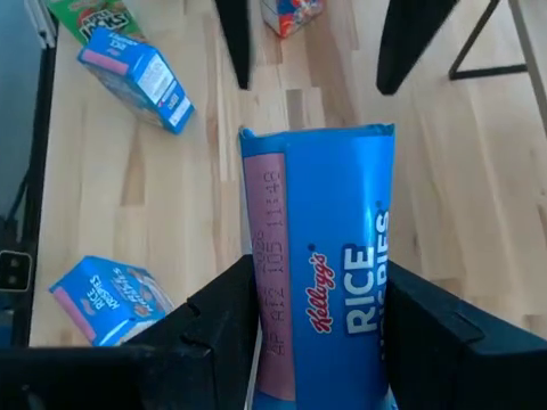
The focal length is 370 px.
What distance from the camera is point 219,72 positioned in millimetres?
489

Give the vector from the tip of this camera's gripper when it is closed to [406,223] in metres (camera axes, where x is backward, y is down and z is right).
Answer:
(-0.304, 0.002, 0.137)

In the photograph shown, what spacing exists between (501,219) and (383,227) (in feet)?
1.294

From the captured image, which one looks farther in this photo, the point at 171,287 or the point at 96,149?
the point at 96,149

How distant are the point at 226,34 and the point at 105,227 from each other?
0.396 metres

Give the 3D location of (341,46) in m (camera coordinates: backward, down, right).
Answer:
(-0.480, -0.208, 0.089)

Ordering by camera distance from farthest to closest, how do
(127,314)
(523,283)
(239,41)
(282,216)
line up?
1. (523,283)
2. (127,314)
3. (239,41)
4. (282,216)

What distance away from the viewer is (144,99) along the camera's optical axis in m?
0.394

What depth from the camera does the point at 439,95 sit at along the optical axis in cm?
44.9

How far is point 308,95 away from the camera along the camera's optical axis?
1.533ft

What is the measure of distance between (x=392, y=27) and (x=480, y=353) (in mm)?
109

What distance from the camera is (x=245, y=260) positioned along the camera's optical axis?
0.330 ft

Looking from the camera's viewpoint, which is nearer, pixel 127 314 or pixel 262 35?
pixel 127 314

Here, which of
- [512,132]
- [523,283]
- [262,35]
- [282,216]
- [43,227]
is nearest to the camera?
[282,216]

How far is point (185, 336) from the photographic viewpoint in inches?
2.43

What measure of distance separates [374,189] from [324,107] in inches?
15.76

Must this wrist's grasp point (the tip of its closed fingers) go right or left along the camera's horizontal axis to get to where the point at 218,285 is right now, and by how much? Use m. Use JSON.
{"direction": "left", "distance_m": 0.026}

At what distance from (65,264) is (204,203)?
181mm

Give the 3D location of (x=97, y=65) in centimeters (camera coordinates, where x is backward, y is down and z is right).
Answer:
(-36.3, -13.6, -17.2)

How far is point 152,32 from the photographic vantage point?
517 mm

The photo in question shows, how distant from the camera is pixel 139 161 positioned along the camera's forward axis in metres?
0.468

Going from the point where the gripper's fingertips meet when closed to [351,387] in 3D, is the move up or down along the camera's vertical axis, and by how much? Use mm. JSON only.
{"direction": "down", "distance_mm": 21}

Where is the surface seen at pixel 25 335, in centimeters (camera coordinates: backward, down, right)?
(-42.7, 15.0, -28.5)

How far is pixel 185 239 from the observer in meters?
0.436

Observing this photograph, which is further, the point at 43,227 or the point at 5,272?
the point at 43,227

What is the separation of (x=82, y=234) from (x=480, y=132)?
0.492 m

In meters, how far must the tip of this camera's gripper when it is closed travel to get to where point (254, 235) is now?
0.032
